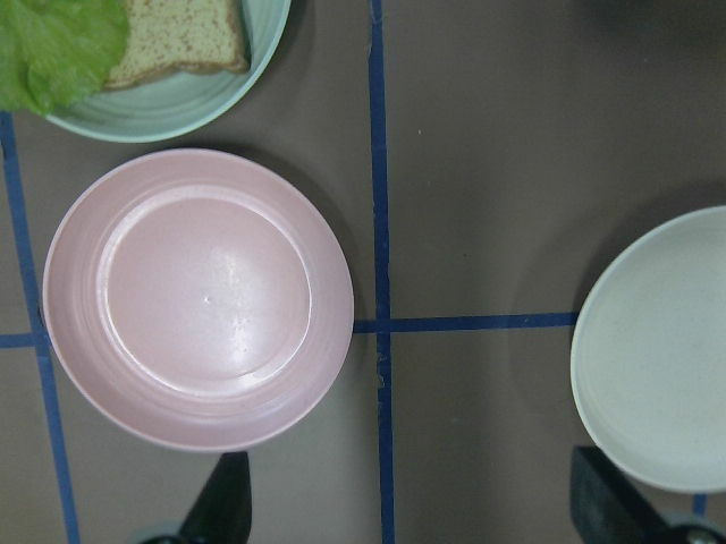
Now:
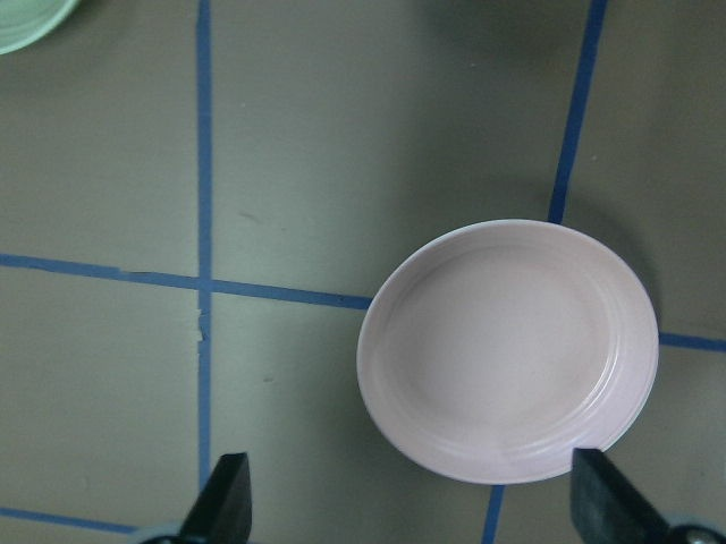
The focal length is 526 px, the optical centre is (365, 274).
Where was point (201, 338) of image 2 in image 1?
[381, 384]
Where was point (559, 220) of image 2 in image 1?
out of view
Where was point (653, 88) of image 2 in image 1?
out of view
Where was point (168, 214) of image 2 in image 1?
[341, 257]
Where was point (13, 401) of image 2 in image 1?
[171, 487]
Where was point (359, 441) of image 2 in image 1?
[553, 468]
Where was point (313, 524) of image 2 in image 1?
out of view
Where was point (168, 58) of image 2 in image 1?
[336, 94]
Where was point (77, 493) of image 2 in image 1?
out of view
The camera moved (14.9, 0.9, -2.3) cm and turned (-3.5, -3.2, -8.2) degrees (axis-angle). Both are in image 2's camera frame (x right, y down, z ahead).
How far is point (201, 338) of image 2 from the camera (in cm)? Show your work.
Same point in image 1: (381, 384)
Lens distortion: small
With the camera's turn undone = (381, 384) rotated by (3.5, 3.2, 8.2) degrees = (397, 354)
Shift in x = 397 - 201 = 196 px
Pixels from centre = 397 - 365 = 32 px
Depth = (focal length * move right - pixels from centre * move ahead) / shift = (526 * 14.9 - 32 * (-2.3)) / 196 = (7837.4 - (-73.6)) / 196 = 7911 / 196 = 40.4 cm
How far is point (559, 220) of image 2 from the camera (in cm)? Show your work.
Same point in image 1: out of view, so can't triangulate
Depth by eye ≈ 36.3 cm
